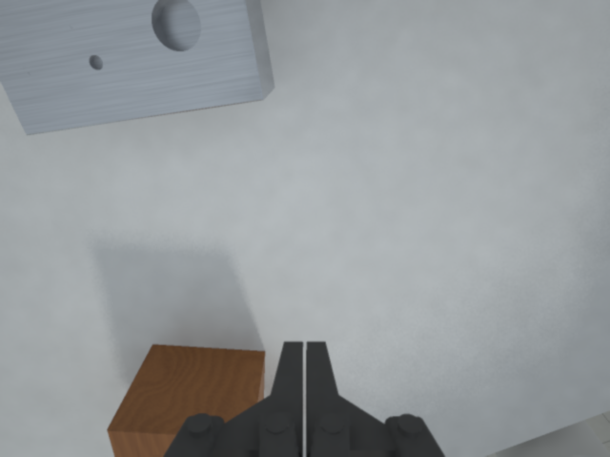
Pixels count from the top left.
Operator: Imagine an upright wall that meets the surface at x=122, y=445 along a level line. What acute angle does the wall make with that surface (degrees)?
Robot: 90°.
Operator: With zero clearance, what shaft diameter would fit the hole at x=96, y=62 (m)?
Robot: 0.005m.
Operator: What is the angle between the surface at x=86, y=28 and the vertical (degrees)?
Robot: 90°.
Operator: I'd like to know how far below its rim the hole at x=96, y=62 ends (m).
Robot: 0.003m.
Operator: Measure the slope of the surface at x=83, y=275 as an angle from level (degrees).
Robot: 0°.
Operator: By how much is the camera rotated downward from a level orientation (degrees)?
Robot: 63°.
